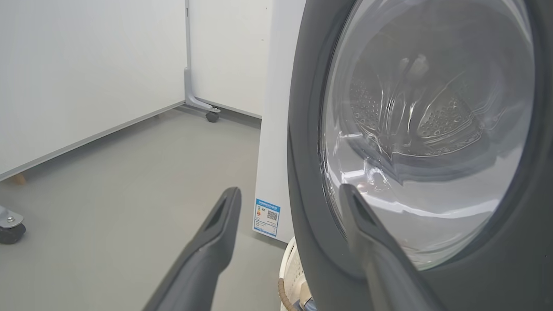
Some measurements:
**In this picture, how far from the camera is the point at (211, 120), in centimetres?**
Looks like 128.5cm.

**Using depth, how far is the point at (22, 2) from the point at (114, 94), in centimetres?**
~35.0cm

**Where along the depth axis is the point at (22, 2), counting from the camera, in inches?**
23.7in or so.

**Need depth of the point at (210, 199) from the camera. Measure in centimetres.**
79.9cm, roughly.

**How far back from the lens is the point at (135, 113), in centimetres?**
Depth: 103.0cm.

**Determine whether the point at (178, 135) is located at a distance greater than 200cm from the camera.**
No

